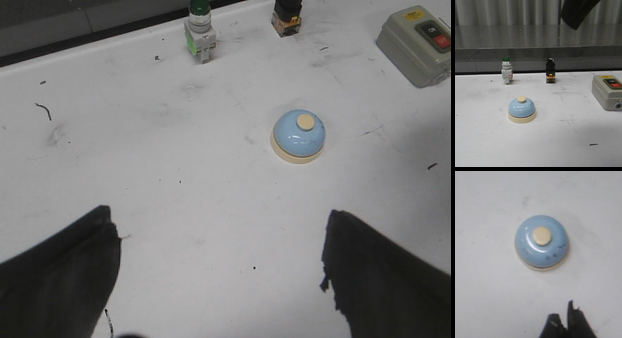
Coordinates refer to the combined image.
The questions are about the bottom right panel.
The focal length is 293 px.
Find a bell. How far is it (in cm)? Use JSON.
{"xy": [542, 242], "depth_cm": 29.8}
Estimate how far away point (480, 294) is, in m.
0.324
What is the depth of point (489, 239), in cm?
33.8
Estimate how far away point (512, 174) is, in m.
0.358
